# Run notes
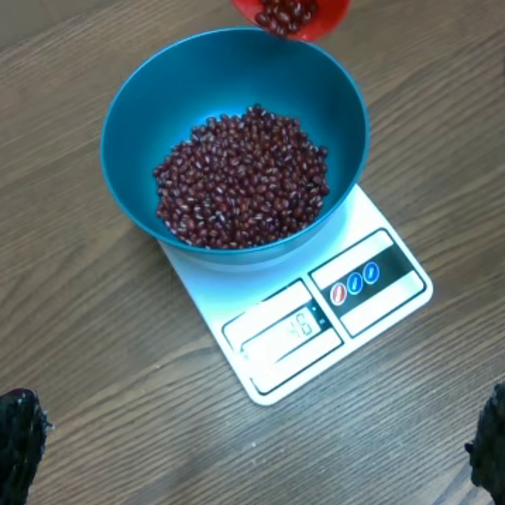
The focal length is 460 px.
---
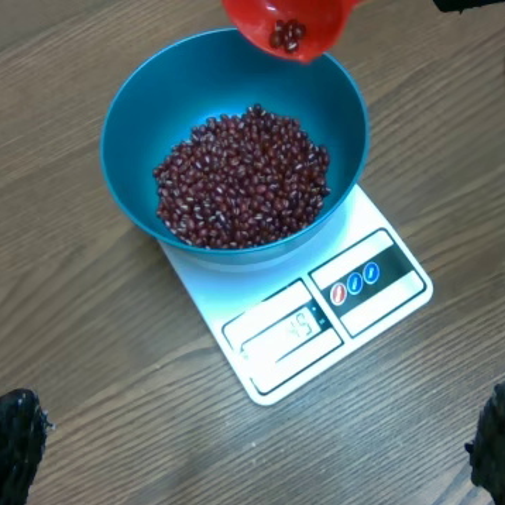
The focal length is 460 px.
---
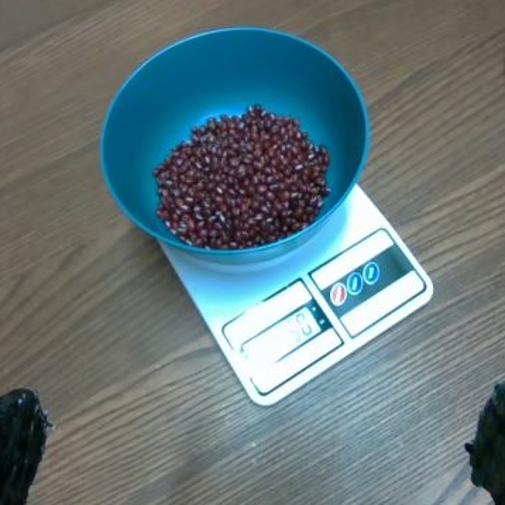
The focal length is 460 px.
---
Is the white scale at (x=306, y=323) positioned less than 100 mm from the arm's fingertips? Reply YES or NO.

NO

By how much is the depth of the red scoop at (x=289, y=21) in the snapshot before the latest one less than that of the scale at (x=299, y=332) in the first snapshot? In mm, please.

93 mm

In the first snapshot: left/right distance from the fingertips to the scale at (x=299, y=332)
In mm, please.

23 mm to the right

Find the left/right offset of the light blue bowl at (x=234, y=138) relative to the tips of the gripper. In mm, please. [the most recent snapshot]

24 mm to the left

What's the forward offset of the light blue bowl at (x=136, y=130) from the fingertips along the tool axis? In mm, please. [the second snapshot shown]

251 mm

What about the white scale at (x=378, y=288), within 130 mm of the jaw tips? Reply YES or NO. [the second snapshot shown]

NO

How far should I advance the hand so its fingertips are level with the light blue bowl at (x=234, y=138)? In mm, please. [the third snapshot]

274 mm

